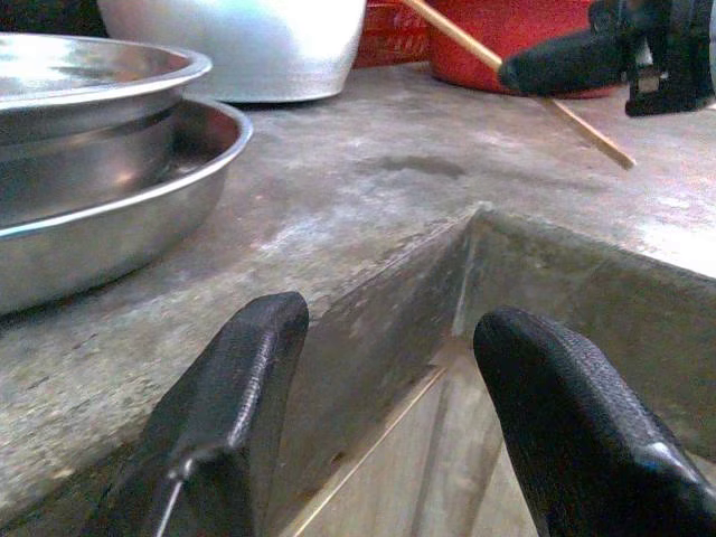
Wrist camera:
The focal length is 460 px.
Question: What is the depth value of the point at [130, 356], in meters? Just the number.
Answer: 0.109

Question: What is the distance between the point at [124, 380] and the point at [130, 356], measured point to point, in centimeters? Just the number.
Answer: 0.8

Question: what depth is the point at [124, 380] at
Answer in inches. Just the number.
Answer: 4.0

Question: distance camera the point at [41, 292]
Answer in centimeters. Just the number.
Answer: 10.5

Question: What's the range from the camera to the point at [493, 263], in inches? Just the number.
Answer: 8.3

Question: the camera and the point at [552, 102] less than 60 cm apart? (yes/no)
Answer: Yes

